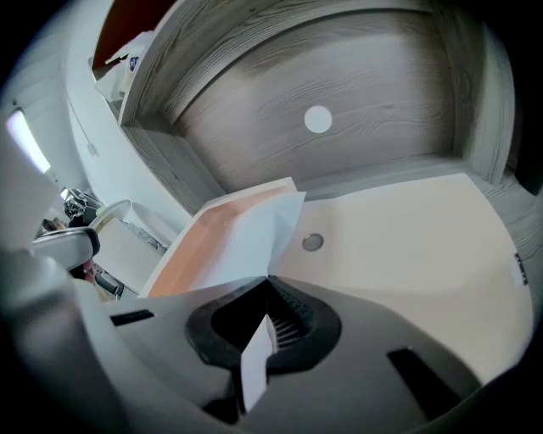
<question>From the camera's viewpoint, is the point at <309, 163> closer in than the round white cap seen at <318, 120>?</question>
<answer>no</answer>
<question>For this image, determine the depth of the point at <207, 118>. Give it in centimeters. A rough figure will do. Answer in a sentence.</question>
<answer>The distance from the camera to the point at <207, 118> is 23 cm.</answer>
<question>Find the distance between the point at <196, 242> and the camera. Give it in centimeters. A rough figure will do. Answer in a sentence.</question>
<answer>From the viewpoint of this photo, the point at <196, 242> is 23 cm away.</answer>
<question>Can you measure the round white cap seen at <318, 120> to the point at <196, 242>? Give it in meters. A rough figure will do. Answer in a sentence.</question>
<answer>The Euclidean distance from the round white cap seen at <318, 120> to the point at <196, 242> measures 0.33 m.</answer>
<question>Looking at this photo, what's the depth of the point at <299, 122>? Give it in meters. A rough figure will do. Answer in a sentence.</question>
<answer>In this image, the depth of the point at <299, 122> is roughly 0.20 m.</answer>
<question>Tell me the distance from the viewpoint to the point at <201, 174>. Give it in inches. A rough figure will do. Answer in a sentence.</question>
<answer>The estimated depth of the point at <201, 174> from the camera is 13 in.</answer>
